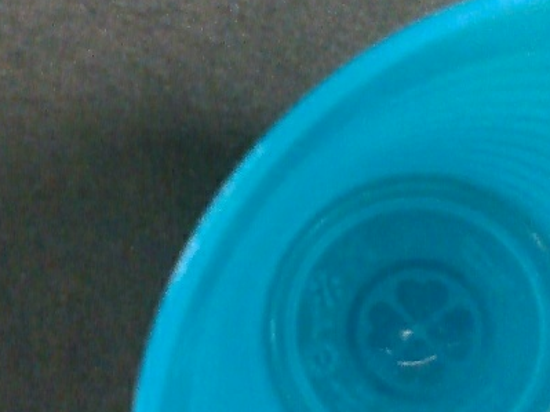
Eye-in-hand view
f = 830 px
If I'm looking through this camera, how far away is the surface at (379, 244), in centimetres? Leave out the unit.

14.6

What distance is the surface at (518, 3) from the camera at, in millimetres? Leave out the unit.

63

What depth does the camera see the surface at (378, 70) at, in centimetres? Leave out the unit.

6.3

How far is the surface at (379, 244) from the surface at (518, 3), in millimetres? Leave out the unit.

86

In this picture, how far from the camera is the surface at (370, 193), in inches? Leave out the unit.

5.7

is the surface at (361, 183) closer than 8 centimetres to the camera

No

